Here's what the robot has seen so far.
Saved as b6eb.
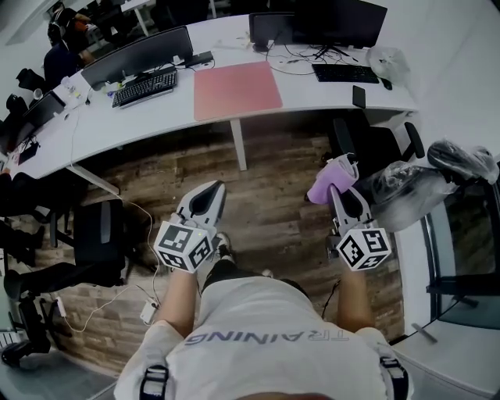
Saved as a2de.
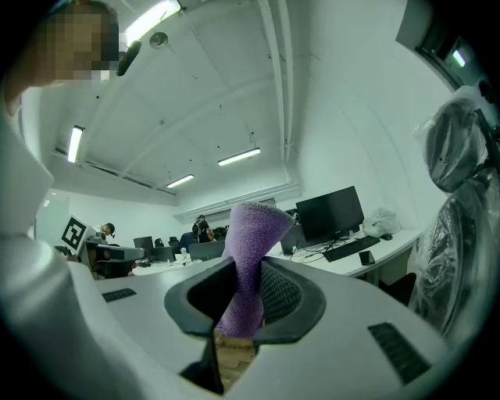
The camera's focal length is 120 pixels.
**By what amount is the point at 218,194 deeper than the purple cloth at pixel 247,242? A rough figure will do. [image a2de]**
4.5m

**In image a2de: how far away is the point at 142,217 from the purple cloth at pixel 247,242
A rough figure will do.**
5.0m

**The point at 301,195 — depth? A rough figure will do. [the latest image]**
3.9m

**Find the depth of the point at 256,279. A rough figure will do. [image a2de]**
0.1m

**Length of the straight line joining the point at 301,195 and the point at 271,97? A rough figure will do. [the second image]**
3.1m

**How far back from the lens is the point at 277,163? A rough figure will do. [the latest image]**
4.0m

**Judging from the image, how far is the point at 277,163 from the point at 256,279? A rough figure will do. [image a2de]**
4.2m

